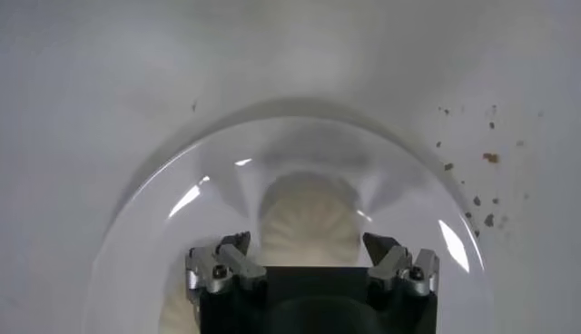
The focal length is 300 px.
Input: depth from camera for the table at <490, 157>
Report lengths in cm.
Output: 26.9 centimeters
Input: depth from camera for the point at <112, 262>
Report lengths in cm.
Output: 22.5 centimeters
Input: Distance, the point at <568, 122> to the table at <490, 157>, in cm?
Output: 8.4 centimeters
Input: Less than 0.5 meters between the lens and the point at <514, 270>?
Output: Yes
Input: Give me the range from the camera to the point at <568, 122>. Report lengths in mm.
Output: 275 millimeters
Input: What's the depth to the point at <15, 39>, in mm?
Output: 248 millimeters
